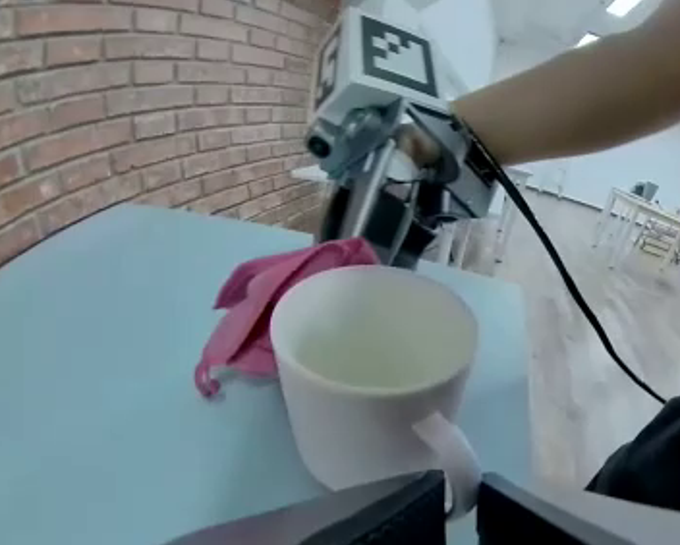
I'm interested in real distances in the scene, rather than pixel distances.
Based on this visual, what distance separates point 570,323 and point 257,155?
1.838 metres

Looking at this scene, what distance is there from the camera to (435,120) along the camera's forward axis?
0.166 meters

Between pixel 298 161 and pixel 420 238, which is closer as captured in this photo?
pixel 420 238

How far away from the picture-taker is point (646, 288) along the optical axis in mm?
1734

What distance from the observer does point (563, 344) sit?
123.8 cm

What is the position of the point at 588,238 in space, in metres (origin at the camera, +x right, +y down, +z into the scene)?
(2.891, -0.547, 2.680)

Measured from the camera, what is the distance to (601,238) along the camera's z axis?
2.560 meters

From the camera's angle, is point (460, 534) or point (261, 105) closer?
point (460, 534)

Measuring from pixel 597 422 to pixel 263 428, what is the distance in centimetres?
140.1

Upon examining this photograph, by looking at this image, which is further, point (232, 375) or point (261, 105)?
point (261, 105)

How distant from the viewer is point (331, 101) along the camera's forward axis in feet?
0.549

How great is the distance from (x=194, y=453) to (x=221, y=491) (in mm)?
31

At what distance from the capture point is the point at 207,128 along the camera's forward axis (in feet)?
2.583

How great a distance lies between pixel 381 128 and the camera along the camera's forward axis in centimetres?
16.4

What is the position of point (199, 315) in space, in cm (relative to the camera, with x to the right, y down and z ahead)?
(-12.7, 3.5, 27.0)

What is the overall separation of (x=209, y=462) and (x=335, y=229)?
16.3 centimetres

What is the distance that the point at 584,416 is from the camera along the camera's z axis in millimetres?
845
